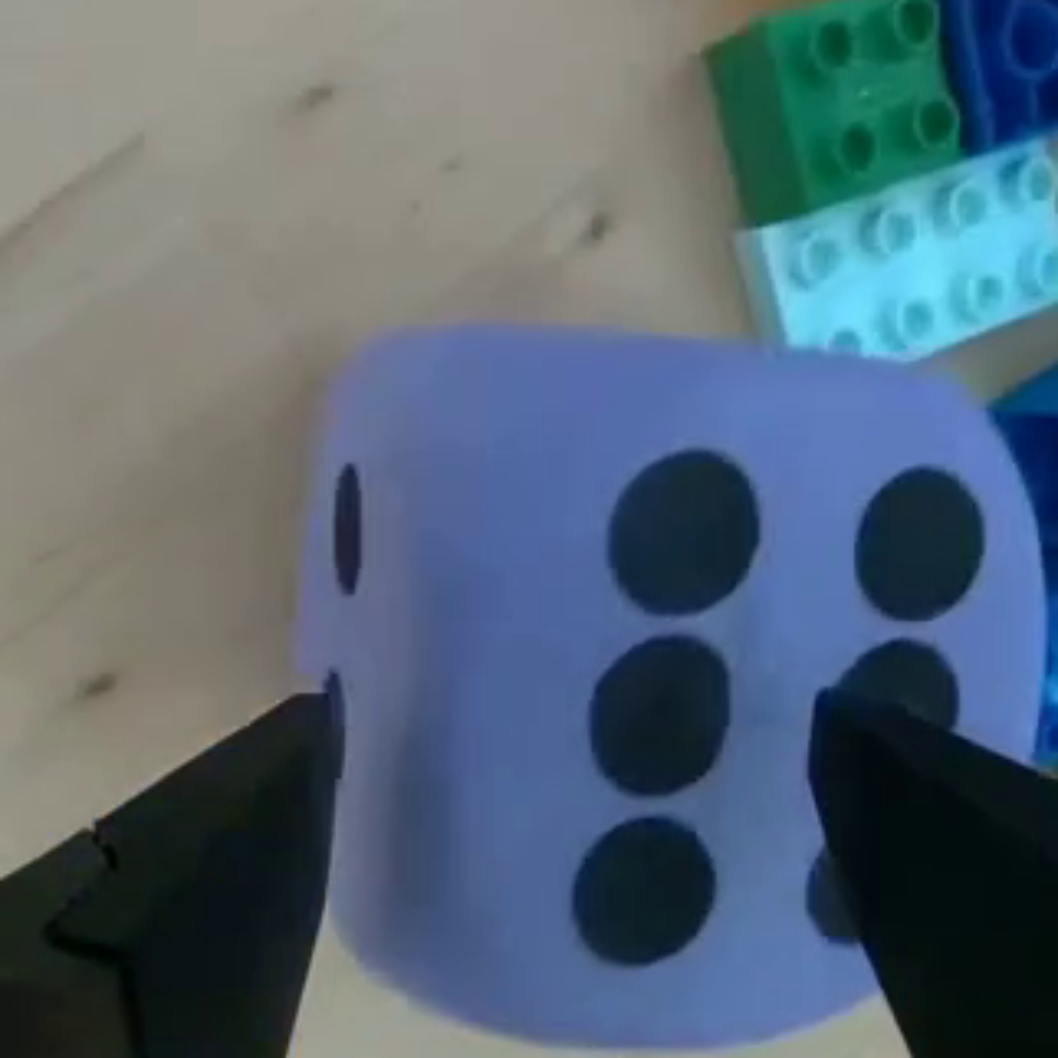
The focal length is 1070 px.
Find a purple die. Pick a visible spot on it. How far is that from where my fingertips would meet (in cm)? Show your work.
Where the fingertips would meet: pixel (567, 725), depth ≈ 11.0 cm
Purple die: pixel (675, 711), depth ≈ 10.3 cm
Forward = object depth - fingertip depth = 10.3 - 11.0 = -0.7 cm
Right of the fingertips ≈ 1.0 cm
Down from the fingertips ≈ -0.2 cm
Total distance = √(forward² + right² + down²) = √((-0.7)² + 1.0² + (-0.2)²) = 1.2 cm
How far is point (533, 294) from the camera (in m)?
0.176
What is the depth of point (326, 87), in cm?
16.1
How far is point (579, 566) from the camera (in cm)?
10.1
